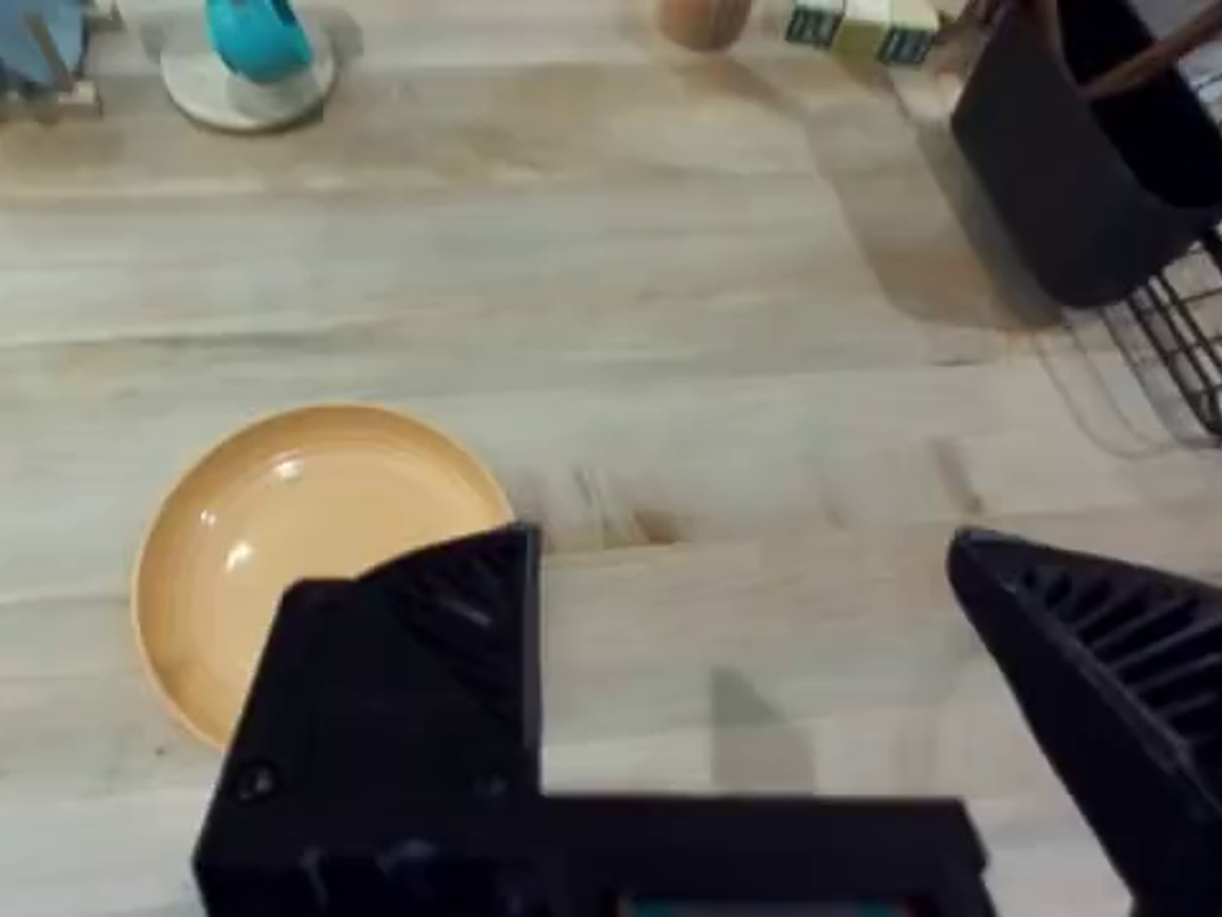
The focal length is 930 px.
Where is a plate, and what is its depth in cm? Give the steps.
Pixel: (339, 485)
Edges: (143, 657), (431, 430)
Size in the image = sqrt((431 - 143)**2 + (657 - 430)**2) = 367 px
Actual size ~ 17.2 cm
Distance from the camera = focal length * actual size / size in the image = 930 * 17.2 / 367 = 43.6 cm
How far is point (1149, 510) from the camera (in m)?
0.496
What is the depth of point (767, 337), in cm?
52.1
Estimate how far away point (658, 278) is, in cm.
53.1
